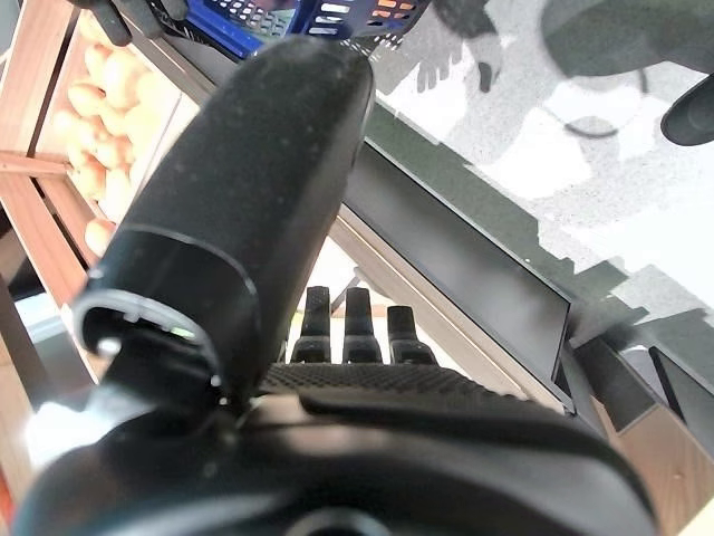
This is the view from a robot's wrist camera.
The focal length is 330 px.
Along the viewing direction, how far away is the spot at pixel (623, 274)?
The spot at pixel (623, 274) sits about 53.1 centimetres away.
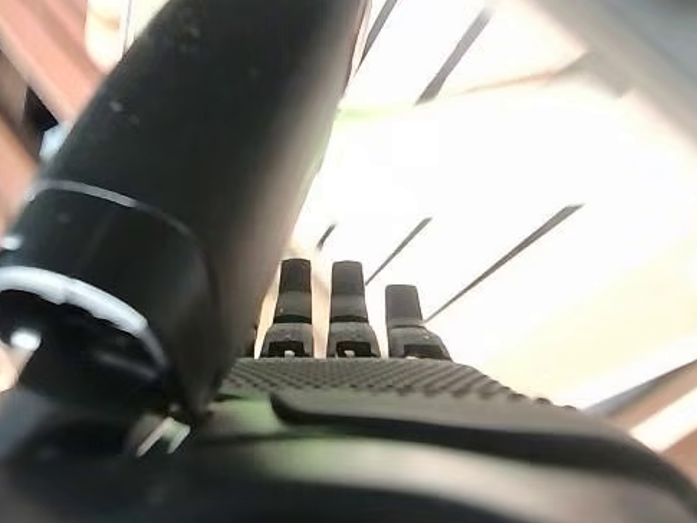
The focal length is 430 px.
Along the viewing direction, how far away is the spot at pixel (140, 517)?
The spot at pixel (140, 517) sits about 4.4 centimetres away.
